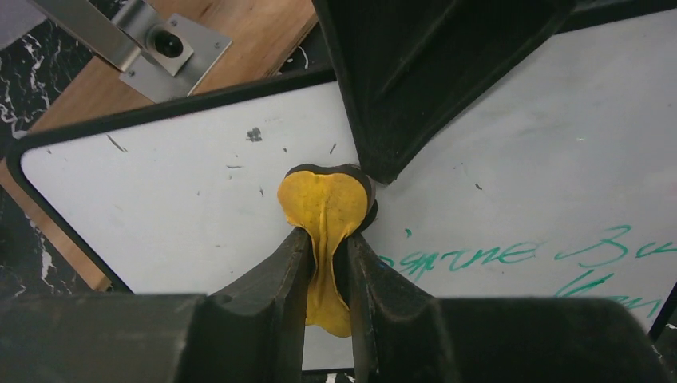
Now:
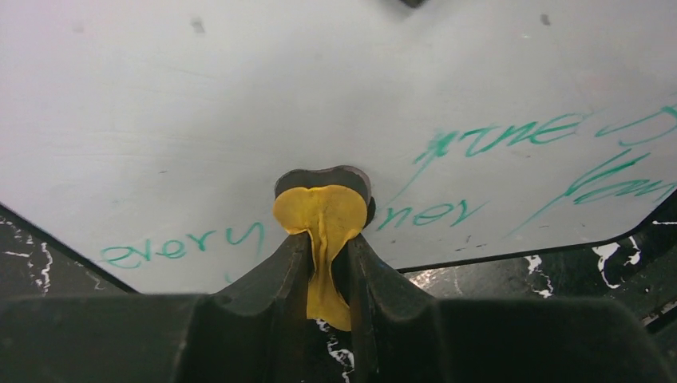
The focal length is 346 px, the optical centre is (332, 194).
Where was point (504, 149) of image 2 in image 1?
[481, 268]
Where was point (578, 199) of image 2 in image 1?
hidden
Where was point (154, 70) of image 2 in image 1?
[232, 217]
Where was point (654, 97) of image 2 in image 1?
[589, 233]
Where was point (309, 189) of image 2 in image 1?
moved
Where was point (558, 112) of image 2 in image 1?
[514, 243]
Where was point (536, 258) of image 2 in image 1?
hidden
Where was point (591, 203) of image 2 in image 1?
hidden
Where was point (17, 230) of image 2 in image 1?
hidden
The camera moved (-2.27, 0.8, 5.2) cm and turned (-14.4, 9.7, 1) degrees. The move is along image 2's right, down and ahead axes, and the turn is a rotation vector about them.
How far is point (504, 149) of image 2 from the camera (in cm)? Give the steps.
In image 1: (481, 268)
Lens distortion: small
Without the rotation = (481, 268) rotated by (14.4, -9.7, -1) degrees = (414, 176)
Parallax in x = 414 - 504 = -90 px
Pixels from centre = 414 - 332 = 82 px
Depth = (focal length × move right - pixels from centre × move ahead) / parallax = (346 × (-2.27) - 82 × 5.2) / (-90) = (-785.42 - 426.4) / (-90) = -1211.82 / (-90) = 13.5 cm
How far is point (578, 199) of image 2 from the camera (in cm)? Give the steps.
In image 1: hidden, so can't triangulate
Depth by eye ≈ 16.3 cm
